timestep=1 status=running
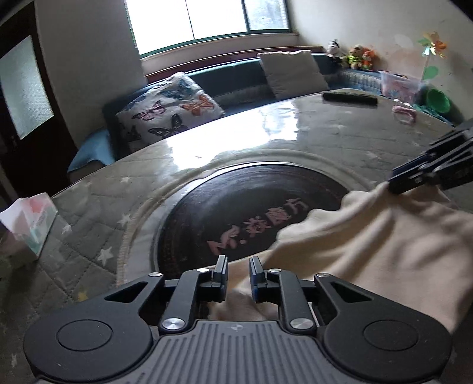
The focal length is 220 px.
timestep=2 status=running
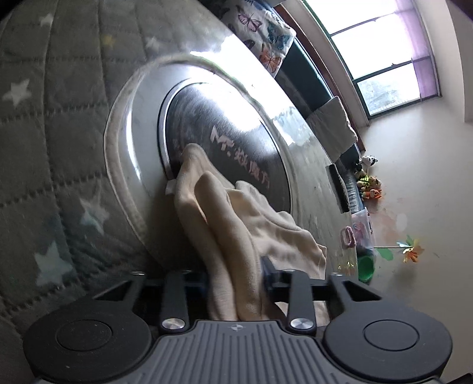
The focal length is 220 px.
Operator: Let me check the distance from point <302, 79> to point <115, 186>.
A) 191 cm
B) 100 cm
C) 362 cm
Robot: A) 191 cm
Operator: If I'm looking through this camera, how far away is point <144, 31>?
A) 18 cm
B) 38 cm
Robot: A) 18 cm
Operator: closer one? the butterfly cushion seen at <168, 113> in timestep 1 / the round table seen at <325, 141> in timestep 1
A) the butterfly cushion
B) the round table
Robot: B) the round table
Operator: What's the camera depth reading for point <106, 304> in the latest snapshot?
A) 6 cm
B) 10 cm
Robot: A) 6 cm
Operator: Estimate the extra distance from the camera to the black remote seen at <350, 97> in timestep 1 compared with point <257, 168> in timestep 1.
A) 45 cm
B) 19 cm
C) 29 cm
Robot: B) 19 cm
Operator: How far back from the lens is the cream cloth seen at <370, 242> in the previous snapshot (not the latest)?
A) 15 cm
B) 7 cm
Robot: A) 15 cm
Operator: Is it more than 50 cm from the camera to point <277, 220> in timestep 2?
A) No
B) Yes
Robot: A) No
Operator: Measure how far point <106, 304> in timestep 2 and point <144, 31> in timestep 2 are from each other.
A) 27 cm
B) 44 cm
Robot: A) 27 cm
